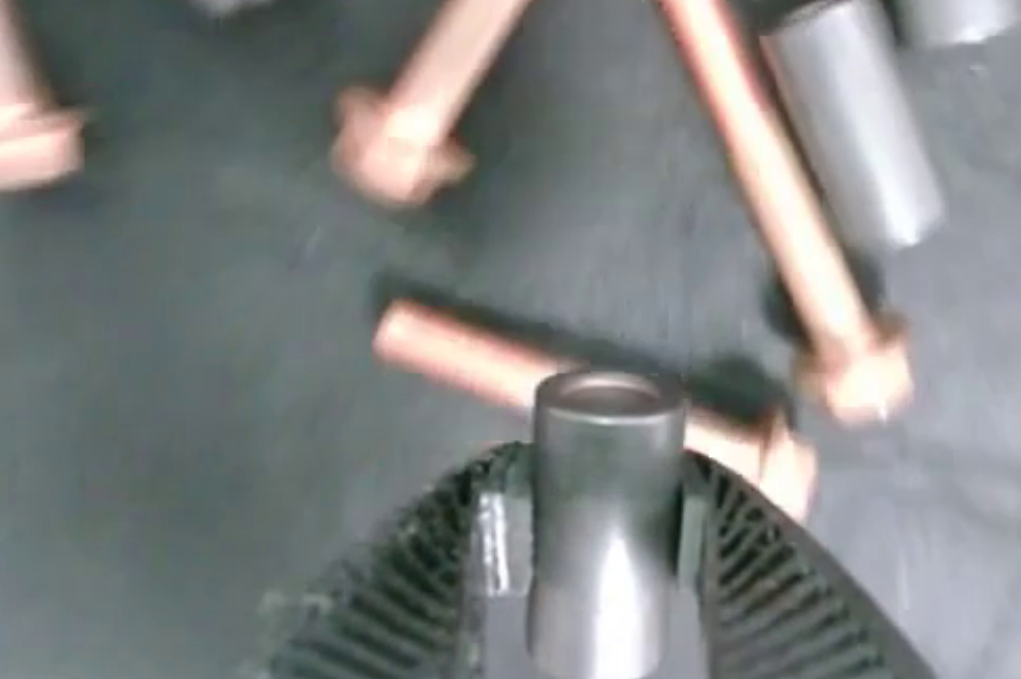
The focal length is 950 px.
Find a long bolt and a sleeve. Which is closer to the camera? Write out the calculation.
Long bolt: pixel (762, 173), depth ≈ 15.0 cm
Sleeve: pixel (604, 559), depth ≈ 11.7 cm
Comparison: 11.7 < 15.0
Closer to the camera: sleeve
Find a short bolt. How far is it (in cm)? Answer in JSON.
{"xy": [446, 353], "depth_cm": 16.5}
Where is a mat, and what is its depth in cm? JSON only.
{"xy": [203, 321], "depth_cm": 17.6}
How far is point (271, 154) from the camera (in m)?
0.163
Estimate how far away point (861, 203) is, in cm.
14.6
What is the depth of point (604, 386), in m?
0.123
